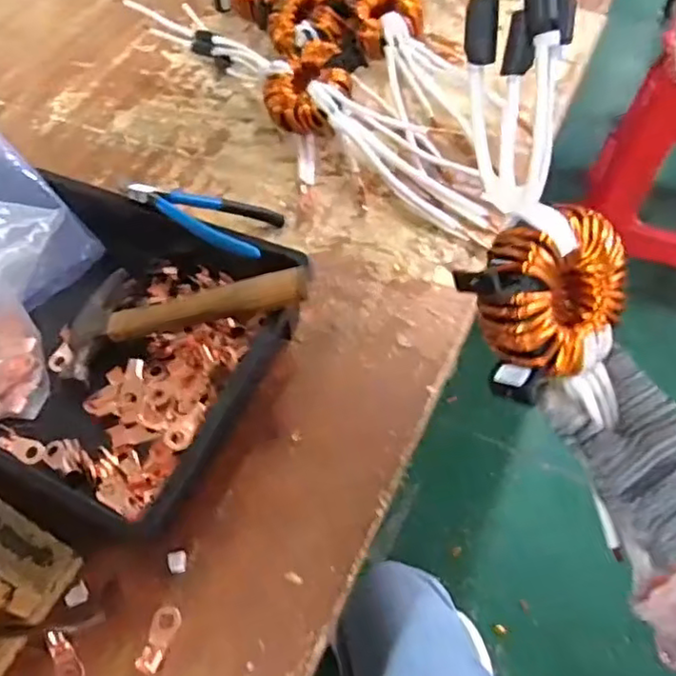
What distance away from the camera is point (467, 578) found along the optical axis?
1.04 m

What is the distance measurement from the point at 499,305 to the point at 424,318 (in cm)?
17.0

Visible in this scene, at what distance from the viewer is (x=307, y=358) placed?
1.684 feet

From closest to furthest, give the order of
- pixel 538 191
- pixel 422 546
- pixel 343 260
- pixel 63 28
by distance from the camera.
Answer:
pixel 538 191 < pixel 343 260 < pixel 63 28 < pixel 422 546

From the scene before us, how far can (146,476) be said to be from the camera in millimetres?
451

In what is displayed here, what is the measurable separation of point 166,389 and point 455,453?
28.71 inches

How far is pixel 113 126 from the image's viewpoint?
2.240ft

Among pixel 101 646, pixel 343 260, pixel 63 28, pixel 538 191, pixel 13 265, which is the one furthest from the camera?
pixel 63 28

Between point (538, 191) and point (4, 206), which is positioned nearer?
point (538, 191)

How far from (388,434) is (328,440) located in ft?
0.15

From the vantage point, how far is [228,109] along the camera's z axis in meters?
0.69

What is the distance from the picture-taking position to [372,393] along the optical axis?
19.44 inches

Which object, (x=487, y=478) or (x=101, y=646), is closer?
(x=101, y=646)

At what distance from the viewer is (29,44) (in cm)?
79.5

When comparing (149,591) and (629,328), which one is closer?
(149,591)

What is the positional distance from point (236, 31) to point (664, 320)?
957 millimetres

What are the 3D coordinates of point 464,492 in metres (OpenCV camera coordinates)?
(0.212, 0.264, 1.084)

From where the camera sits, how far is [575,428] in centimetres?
37.7

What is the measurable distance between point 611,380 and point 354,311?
21.5cm

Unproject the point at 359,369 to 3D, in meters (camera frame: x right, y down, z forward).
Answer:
(0.016, 0.026, 0.504)

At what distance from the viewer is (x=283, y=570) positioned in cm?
42.0

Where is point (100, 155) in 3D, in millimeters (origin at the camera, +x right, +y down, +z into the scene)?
(-259, -198, 660)

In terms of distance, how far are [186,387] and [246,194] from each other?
0.23 meters
